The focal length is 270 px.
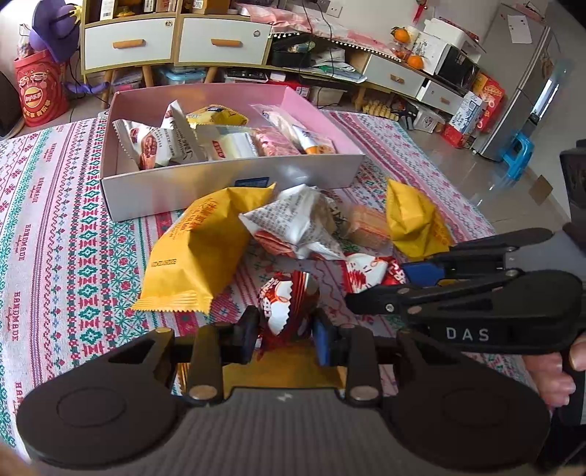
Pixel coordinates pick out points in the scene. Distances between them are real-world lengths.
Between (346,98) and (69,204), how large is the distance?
64.75 inches

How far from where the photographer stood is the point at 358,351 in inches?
3.23

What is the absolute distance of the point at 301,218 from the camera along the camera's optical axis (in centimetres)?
17.9

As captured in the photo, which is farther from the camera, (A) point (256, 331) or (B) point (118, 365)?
(A) point (256, 331)

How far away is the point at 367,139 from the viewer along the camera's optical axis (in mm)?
416

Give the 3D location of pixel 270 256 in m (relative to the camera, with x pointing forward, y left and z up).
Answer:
(0.212, 0.011, -0.004)

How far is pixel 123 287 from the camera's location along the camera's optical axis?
167 millimetres

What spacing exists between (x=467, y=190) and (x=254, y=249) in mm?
1608

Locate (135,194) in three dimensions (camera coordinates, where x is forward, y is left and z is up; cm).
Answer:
(18.5, 11.5, 4.4)

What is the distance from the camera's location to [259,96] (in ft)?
1.166

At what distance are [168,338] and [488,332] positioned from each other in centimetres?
12.0

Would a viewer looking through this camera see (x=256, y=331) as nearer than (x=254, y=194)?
Yes

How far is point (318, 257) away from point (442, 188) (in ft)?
1.092

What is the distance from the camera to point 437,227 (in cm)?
21.4

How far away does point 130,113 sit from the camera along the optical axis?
281 mm

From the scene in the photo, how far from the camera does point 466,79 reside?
131.2 cm

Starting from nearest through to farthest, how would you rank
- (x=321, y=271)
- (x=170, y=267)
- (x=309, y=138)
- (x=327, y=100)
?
1. (x=170, y=267)
2. (x=321, y=271)
3. (x=309, y=138)
4. (x=327, y=100)

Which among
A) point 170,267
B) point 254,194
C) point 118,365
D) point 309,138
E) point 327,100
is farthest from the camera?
point 327,100

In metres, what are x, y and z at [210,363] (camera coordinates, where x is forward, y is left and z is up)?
(0.074, 0.022, -0.033)

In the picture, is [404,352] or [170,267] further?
[170,267]

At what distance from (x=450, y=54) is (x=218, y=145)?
1767 millimetres

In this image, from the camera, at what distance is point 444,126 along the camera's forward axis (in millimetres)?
1647

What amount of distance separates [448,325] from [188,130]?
25.2cm
